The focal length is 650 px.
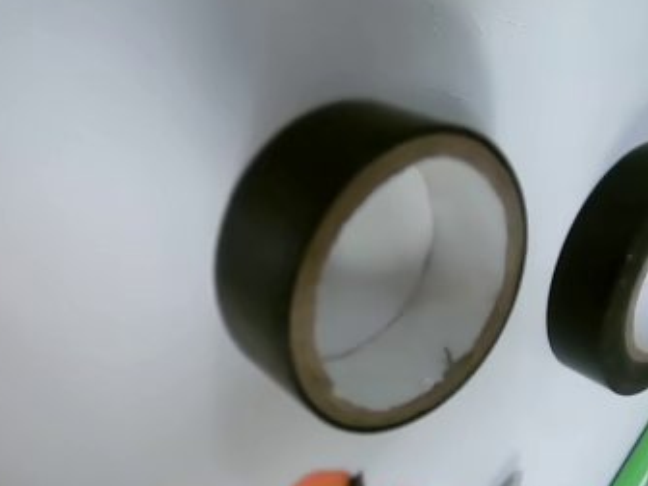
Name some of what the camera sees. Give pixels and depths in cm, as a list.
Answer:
- dark tape (375, 263): 11.4 cm

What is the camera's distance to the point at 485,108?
117 mm

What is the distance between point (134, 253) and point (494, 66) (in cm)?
6.8

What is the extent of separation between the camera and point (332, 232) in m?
0.082

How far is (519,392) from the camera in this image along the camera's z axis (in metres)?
0.156

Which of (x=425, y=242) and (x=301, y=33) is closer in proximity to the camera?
(x=301, y=33)

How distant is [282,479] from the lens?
0.382 ft

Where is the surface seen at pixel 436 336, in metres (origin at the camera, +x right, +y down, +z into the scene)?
(0.020, 0.016, 0.113)

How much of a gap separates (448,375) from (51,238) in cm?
6.1

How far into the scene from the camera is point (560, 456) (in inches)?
7.10

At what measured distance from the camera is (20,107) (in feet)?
0.254

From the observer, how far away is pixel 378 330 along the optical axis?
119 mm

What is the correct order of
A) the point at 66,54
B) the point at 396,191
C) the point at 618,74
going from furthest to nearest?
the point at 618,74
the point at 396,191
the point at 66,54

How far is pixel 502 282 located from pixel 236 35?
0.054m

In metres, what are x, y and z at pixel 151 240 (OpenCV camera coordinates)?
(-0.022, 0.000, 0.089)

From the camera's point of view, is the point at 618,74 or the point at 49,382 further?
the point at 618,74

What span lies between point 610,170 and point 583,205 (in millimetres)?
11

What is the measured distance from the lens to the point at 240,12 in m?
0.088
